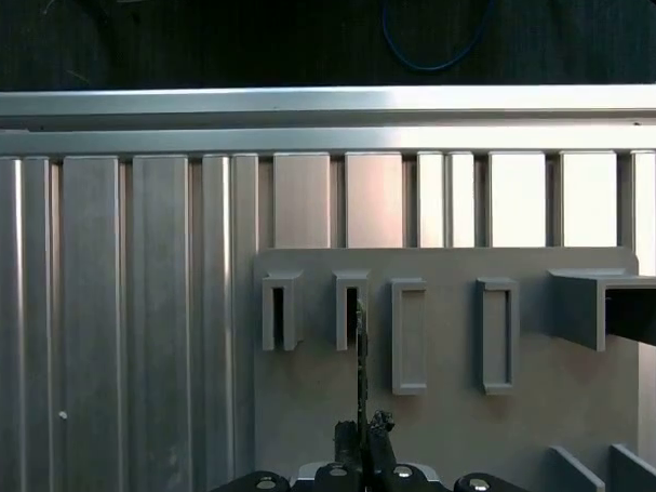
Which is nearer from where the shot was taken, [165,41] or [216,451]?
[216,451]

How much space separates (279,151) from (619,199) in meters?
0.192

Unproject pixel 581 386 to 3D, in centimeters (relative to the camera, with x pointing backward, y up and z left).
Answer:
(-22.6, -7.6, -13.7)

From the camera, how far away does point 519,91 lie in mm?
234

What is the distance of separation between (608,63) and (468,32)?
34.7 cm

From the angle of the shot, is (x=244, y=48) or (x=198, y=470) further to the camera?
(x=244, y=48)

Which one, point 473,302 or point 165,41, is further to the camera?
point 165,41

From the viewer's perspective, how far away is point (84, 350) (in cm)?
23.5

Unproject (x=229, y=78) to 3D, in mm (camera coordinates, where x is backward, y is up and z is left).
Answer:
(-1022, 397, 233)

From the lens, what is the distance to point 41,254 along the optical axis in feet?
0.776

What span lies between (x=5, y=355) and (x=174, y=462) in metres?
0.111

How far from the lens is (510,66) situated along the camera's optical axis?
102.9cm

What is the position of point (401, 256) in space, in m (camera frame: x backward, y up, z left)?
(-0.227, -0.006, -0.039)

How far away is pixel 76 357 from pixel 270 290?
0.123 meters

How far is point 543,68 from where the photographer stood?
1.029 m

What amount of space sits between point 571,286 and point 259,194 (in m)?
0.167

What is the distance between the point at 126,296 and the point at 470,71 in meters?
1.015

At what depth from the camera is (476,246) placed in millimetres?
237

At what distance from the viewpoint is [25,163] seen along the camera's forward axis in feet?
0.778

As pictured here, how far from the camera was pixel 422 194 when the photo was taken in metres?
0.234

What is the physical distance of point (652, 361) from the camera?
0.232m
